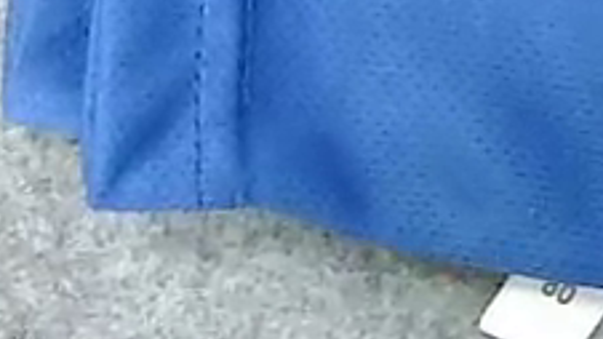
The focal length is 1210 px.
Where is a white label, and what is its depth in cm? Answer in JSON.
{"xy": [548, 318], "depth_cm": 15.9}
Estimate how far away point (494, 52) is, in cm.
14.2
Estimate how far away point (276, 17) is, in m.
0.142
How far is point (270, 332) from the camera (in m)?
0.163
